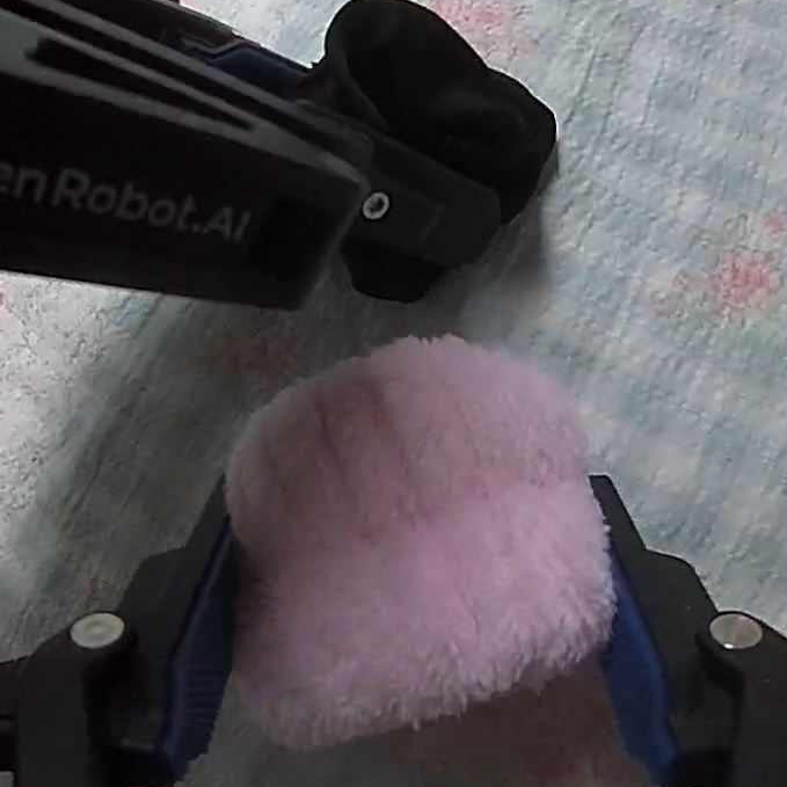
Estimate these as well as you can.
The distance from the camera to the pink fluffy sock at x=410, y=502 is 10 centimetres.
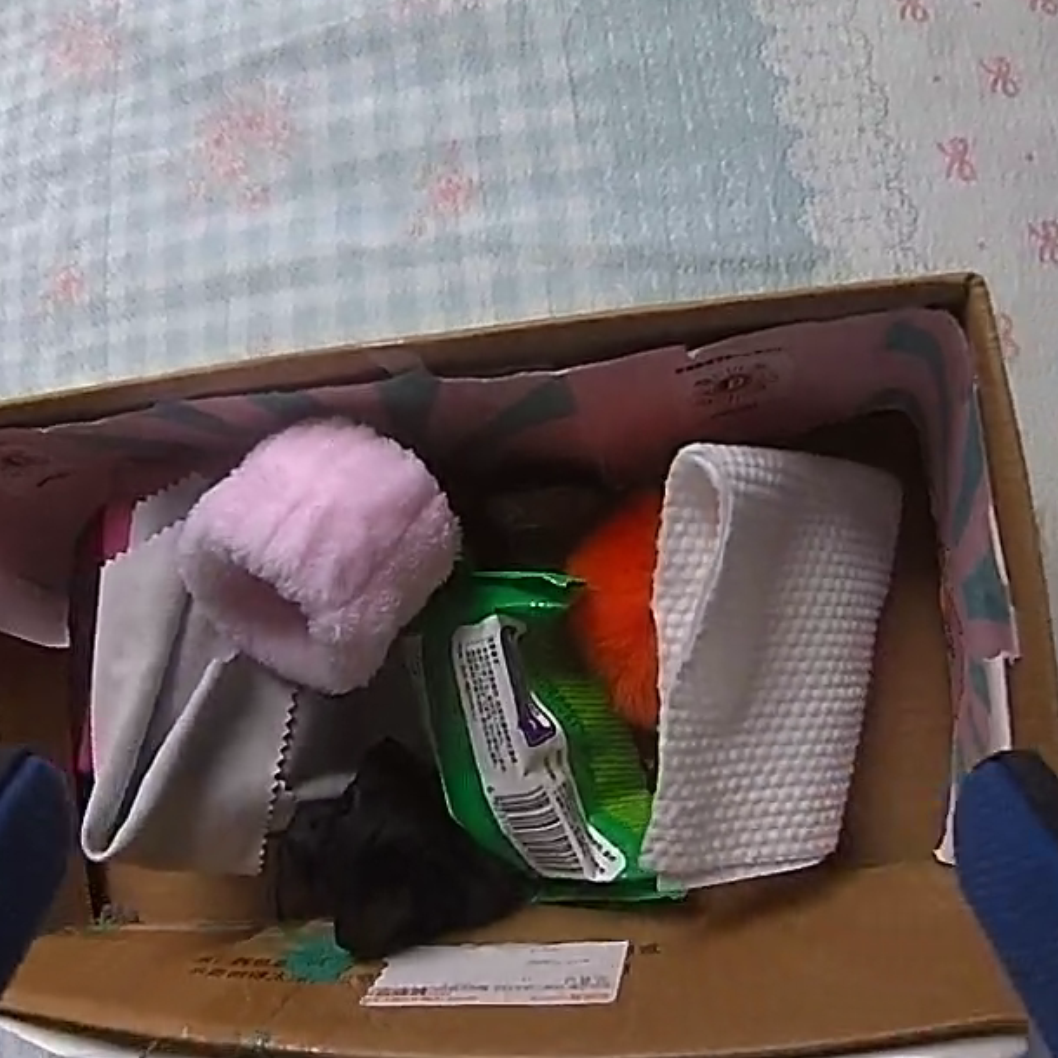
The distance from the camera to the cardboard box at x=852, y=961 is 23 centimetres.
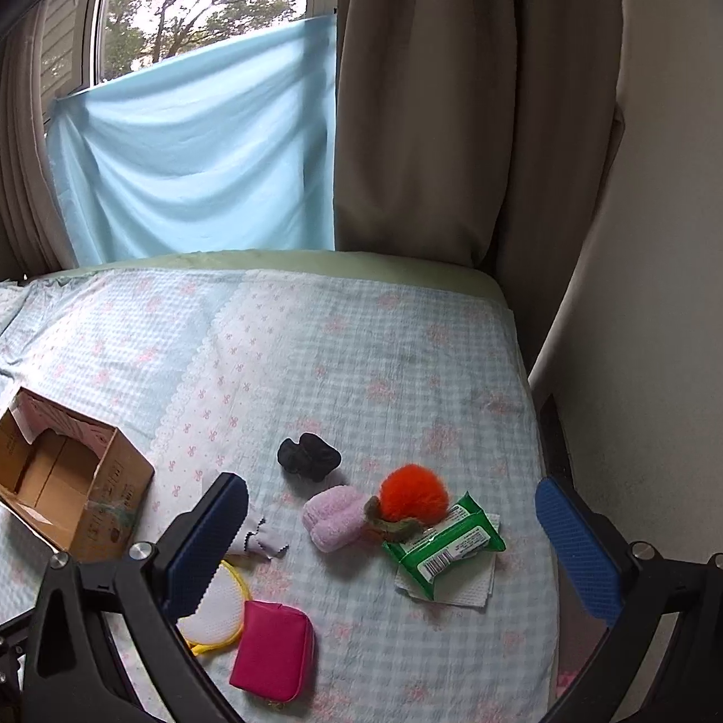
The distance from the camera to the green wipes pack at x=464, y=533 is 30 centimetres.
